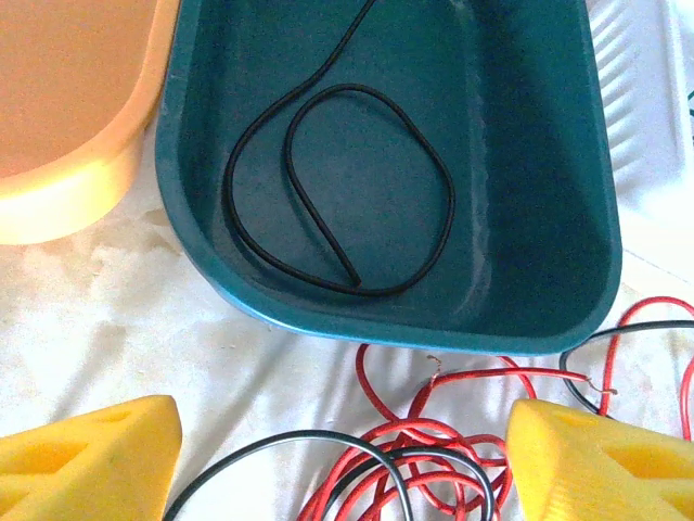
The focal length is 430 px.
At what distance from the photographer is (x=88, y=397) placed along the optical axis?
0.14 metres

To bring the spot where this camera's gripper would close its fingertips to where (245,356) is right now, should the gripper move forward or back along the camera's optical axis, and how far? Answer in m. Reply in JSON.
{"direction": "forward", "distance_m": 0.072}

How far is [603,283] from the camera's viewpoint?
0.505 feet

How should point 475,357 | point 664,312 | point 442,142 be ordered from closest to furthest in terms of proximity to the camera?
point 475,357
point 442,142
point 664,312

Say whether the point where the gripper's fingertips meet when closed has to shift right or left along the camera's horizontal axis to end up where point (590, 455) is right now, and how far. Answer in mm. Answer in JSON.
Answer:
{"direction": "right", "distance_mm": 39}

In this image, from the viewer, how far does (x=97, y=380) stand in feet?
0.48

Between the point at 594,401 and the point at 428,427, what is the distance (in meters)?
0.12

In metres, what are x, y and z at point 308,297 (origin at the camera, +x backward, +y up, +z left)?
(-0.176, -0.014, 0.013)

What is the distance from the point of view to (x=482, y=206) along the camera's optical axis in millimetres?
221

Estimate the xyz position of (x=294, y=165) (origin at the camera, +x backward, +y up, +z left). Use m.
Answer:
(-0.191, 0.044, 0.020)

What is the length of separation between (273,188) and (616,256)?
137 mm

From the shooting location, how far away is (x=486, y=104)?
0.24 meters

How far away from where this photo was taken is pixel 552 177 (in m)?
0.19

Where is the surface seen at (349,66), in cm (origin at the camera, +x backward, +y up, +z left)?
(-21.6, 10.0, -0.5)

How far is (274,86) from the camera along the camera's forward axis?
19.8cm

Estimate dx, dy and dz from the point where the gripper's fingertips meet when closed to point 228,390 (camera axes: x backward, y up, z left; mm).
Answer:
(-67, -13, 43)

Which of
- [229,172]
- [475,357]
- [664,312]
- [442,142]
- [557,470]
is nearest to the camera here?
[557,470]

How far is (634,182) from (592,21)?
0.15m

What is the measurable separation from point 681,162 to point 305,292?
181 millimetres

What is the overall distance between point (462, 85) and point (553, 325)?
0.498 ft

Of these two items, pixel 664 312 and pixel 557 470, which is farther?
pixel 664 312

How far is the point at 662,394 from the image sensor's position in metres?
0.24

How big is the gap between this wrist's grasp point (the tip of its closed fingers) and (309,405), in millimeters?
80

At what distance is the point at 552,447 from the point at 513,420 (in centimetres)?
1.6

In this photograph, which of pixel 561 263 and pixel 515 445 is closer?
pixel 515 445

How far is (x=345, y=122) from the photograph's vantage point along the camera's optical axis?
8.14 inches

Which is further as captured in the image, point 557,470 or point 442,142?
point 442,142
